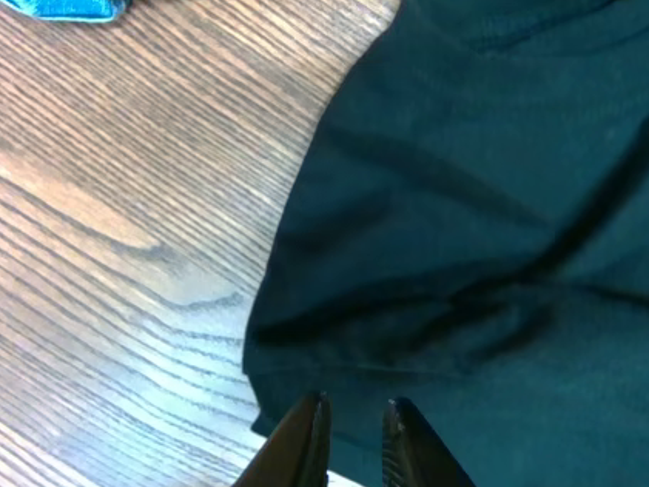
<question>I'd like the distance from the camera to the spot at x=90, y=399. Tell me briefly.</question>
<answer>Somewhere near 23.8 centimetres.</answer>
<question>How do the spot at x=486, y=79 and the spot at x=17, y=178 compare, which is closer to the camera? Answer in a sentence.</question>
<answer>That would be the spot at x=486, y=79.</answer>
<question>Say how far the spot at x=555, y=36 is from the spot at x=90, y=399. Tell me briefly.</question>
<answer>Close to 25.4 centimetres.</answer>
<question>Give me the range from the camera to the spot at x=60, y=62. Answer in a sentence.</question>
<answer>I'd estimate 21.5 centimetres.</answer>
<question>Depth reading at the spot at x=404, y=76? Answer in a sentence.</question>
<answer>I'd estimate 19.3 centimetres.</answer>
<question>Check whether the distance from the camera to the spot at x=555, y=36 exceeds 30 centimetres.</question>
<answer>nope</answer>
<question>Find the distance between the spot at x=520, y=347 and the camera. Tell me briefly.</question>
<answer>Maybe 20.2 centimetres.</answer>
